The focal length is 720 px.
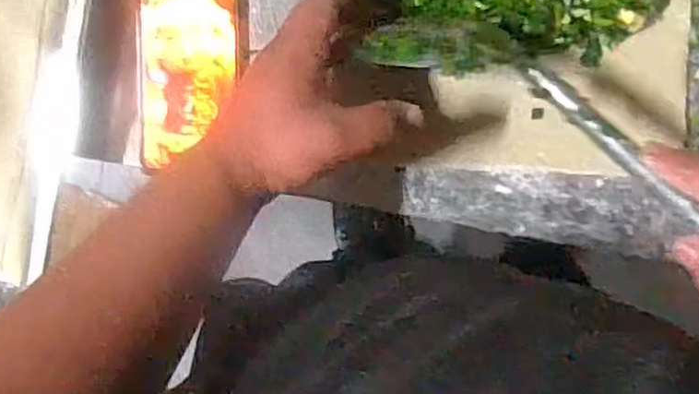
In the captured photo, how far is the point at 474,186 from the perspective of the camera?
1.686ft

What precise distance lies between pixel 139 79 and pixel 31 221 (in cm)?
12.6

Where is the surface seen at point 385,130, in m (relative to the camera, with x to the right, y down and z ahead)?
(0.018, -0.037, 0.398)

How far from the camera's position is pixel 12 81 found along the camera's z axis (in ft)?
1.545

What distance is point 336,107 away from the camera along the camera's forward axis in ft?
1.280

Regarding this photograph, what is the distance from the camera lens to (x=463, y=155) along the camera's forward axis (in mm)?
508

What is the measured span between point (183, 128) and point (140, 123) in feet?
0.109

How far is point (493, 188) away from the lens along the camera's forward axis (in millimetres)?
513

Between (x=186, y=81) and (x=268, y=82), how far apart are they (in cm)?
13.9

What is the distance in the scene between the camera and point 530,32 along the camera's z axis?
0.477m

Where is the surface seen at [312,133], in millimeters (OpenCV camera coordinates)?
(-21, -34, 381)

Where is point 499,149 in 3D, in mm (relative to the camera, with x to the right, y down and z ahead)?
(97, -33, 507)

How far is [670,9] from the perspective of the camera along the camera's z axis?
0.489m

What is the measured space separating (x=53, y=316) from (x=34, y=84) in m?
0.210

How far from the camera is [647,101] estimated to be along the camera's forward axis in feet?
1.618

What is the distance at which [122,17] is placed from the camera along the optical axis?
1.565 feet
